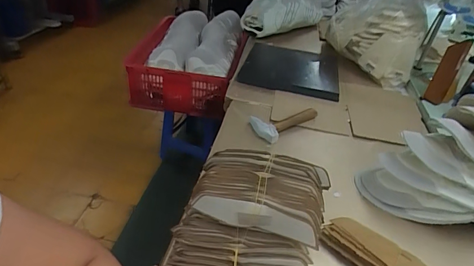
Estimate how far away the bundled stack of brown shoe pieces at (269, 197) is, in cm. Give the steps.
Edges: (195, 186), (323, 222)
Physical size across the line of sight ≈ 21.1 cm
Apparent size = sqrt((323 - 195)^2 + (222 - 186)^2) = 133 px
Focal length ≈ 340 px
Depth = focal length * physical size / apparent size = 340 * 21.1 / 133 = 53.9 cm
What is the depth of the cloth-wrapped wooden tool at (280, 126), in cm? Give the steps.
Edges: (249, 123), (317, 113)
Physical size across the line of sight ≈ 17.5 cm
Apparent size = sqrt((317 - 249)^2 + (123 - 113)^2) = 69 px
Depth = focal length * physical size / apparent size = 340 * 17.5 / 69 = 86.2 cm
